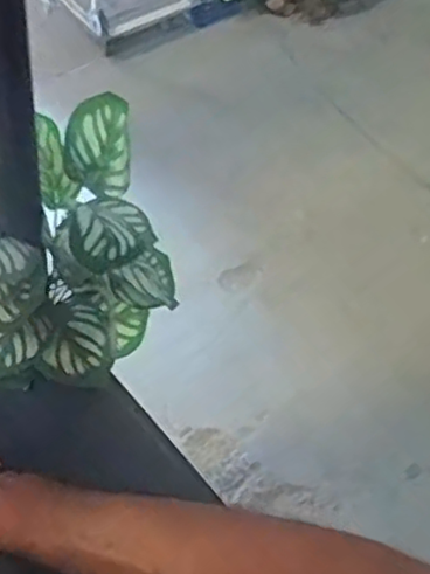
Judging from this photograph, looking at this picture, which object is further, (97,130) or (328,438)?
(328,438)

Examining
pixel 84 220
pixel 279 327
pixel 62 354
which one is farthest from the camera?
pixel 279 327

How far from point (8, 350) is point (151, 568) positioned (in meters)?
0.21

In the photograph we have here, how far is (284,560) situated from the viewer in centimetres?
42.8

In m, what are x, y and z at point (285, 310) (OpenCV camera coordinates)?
(0.223, 0.075, 2.448)

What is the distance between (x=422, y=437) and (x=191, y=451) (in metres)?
0.69

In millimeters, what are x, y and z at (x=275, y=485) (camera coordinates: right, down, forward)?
(167, 553, 2138)

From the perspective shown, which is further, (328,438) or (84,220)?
(328,438)

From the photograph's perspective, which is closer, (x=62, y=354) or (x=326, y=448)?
(x=62, y=354)

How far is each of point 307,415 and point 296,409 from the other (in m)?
0.04

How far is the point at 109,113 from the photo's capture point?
0.56 meters

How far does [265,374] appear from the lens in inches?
90.68

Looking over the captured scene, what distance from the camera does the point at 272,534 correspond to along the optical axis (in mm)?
438

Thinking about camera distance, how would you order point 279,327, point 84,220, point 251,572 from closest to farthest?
point 251,572
point 84,220
point 279,327

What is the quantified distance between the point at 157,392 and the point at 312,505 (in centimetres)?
53.7

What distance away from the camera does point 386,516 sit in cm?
213.2

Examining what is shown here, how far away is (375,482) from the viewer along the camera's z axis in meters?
2.17

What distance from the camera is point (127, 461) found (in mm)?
592

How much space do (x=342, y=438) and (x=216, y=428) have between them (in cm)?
36.6

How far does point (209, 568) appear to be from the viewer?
0.44m

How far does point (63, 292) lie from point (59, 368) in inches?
2.81

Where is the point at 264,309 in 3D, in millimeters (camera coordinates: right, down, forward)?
(155, 70, 2424)

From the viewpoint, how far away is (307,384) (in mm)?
2314
